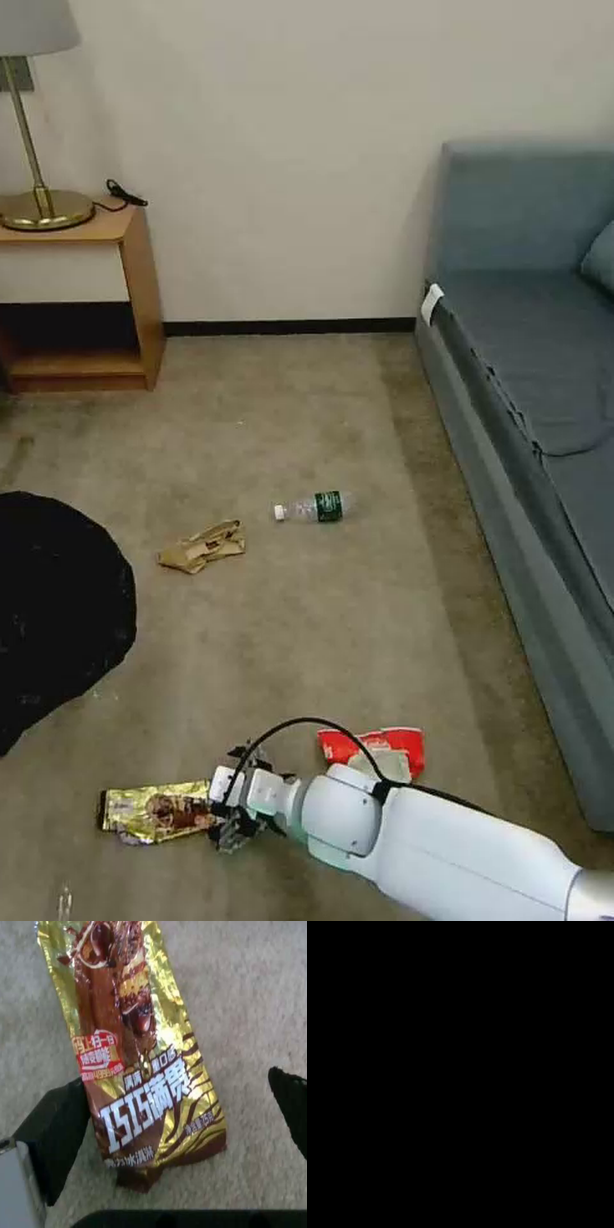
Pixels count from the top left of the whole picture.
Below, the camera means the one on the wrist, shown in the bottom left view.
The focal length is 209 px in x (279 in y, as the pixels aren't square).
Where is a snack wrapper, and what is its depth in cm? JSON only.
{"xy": [135, 1049], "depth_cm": 10.9}
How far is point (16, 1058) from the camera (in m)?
0.107
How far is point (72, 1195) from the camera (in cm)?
10.2
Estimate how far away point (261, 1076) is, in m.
0.138
